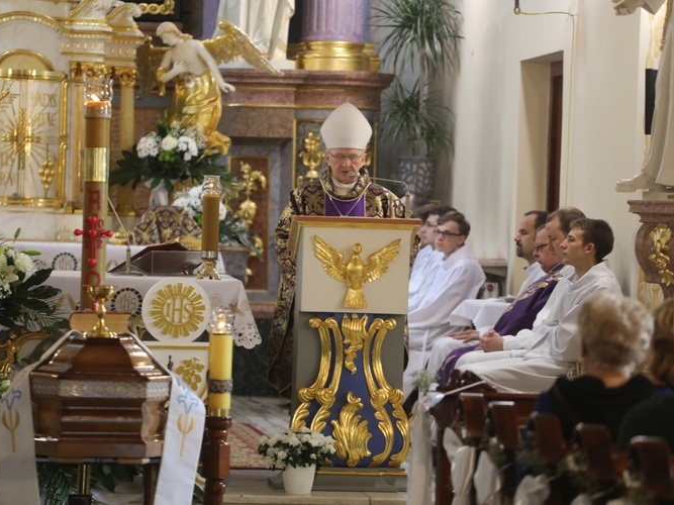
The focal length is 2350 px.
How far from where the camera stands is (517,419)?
22.8 feet

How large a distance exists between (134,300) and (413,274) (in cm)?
677

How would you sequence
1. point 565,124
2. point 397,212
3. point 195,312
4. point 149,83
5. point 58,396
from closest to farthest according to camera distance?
1. point 58,396
2. point 195,312
3. point 397,212
4. point 565,124
5. point 149,83

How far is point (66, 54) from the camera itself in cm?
1611

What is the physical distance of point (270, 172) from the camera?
1991 centimetres

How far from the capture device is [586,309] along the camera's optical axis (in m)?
5.96

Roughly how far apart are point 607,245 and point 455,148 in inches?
335

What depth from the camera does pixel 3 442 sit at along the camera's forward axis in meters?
6.75

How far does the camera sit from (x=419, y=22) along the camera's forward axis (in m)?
19.2

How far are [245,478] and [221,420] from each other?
388 centimetres

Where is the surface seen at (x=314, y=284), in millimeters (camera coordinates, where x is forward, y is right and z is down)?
(10161, -96, 138)

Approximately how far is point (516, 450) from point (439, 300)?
9697 millimetres

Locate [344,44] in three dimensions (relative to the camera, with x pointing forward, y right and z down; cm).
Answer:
(1983, 6, -175)

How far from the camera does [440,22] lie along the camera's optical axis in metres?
19.5

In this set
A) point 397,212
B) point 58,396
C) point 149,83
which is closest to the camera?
point 58,396

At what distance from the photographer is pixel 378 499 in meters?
10.0

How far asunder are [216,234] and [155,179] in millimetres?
5619

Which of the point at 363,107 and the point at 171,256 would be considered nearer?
the point at 171,256

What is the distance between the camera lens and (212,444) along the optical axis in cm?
718

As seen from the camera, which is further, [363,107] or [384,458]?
[363,107]

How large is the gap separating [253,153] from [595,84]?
587 cm

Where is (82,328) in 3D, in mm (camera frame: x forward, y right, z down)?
(7072, -766, 230)

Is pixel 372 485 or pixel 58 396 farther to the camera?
pixel 372 485
